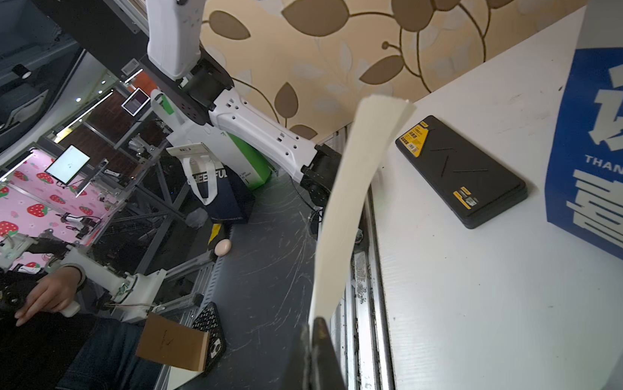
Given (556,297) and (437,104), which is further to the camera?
(437,104)

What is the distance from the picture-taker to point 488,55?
24.61 inches

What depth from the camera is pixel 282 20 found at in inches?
23.78

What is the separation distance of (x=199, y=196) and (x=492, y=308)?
687 millimetres

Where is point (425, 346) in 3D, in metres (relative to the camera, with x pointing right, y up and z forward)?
(0.144, -0.179, 0.325)

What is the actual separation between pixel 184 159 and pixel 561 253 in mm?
762

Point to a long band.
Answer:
(348, 206)

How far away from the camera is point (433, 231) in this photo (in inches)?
15.84

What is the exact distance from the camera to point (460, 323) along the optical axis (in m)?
0.316

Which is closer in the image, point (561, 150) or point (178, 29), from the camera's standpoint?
point (561, 150)

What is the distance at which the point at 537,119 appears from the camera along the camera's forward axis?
0.401 meters

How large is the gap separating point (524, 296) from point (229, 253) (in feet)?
2.233

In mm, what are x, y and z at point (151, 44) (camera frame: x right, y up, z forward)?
(-225, 197, 348)

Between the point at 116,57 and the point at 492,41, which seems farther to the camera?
the point at 116,57

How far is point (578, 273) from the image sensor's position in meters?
0.277

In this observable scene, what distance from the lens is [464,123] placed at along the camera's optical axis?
485 mm

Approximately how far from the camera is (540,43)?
1.576 feet

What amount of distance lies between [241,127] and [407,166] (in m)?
0.327
